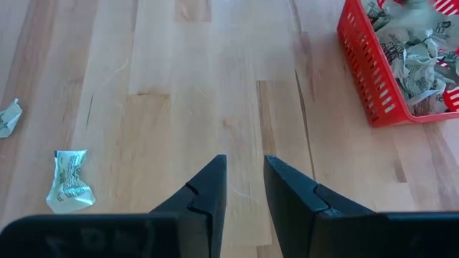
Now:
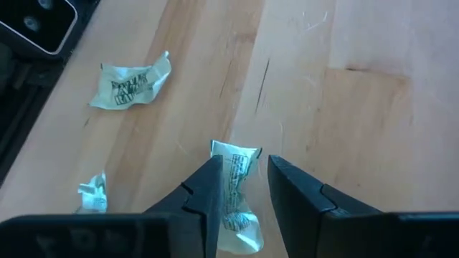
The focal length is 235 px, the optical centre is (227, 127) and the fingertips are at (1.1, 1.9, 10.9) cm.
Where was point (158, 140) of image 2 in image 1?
[20, 159]
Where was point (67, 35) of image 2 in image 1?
out of view
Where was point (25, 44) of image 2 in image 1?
out of view
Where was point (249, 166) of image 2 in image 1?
[82, 160]
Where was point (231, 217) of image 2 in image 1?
[70, 190]
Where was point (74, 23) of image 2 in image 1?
out of view
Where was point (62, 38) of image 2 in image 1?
out of view
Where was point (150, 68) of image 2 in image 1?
[4, 112]
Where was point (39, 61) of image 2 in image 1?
out of view
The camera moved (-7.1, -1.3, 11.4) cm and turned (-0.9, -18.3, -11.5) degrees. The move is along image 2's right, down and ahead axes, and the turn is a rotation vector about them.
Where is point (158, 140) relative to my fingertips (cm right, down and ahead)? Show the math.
Same point in image 1: (20, 159)
Lens distortion: small, but there's too little parallax to triangulate reliably
Depth: about 13.9 cm
Right of the camera = (x - centre x) * depth / focal length = (158 - 227) * 13.9 / 235 = -4.1 cm
Down from the camera = (y - centre y) * depth / focal length = (140 - 127) * 13.9 / 235 = 0.8 cm
Offset = (right, down, depth) - fingertips = (-4.1, 0.8, 13.9) - (1.1, 1.9, 10.9) = (-5.2, -1.1, 3.0) cm
Between the fingers? no
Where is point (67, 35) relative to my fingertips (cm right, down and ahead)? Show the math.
Same point in image 1: out of view, so can't triangulate
Depth: about 17.1 cm
Right of the camera: about -11.8 cm
Down from the camera: about -6.8 cm
Offset = (right, down, depth) - fingertips = (-11.8, -6.8, 17.1) - (1.1, 1.9, 10.9) = (-12.9, -8.7, 6.2) cm
Between the fingers? no
